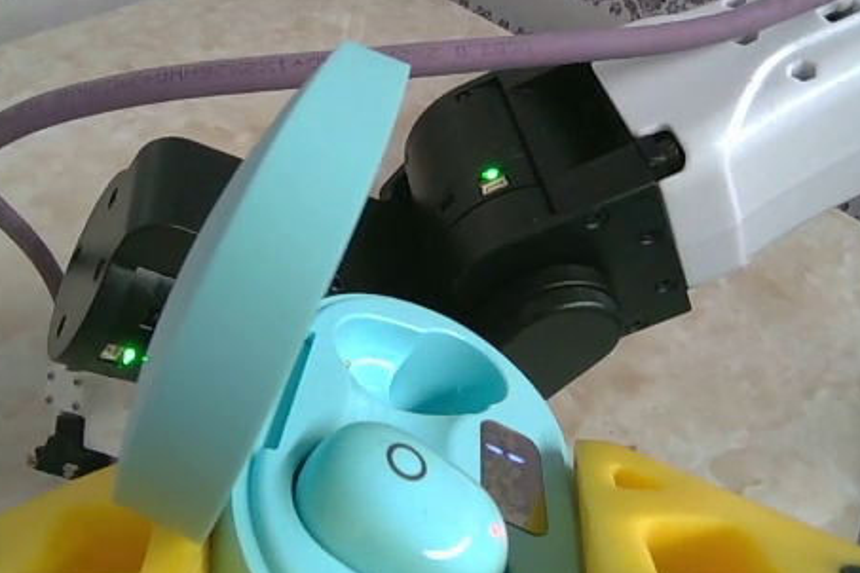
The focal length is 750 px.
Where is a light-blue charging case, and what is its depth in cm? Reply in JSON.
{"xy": [262, 365], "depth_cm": 6.2}
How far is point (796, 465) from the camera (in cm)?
46.1
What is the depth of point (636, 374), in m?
0.489
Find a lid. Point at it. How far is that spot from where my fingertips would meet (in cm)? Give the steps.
Where the fingertips would meet: pixel (405, 481), depth ~ 9.4 cm
Lid: pixel (253, 279), depth ~ 6.2 cm
Ahead = object depth - fingertip depth = 6.2 - 9.4 = -3.2 cm
Right of the fingertips ~ -1.3 cm
Down from the fingertips ~ -2.8 cm
Straight-line distance = sqrt(ahead**2 + right**2 + down**2) = sqrt((-3.2)**2 + (-1.3)**2 + (-2.8)**2) = 4.4 cm
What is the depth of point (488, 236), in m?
0.185
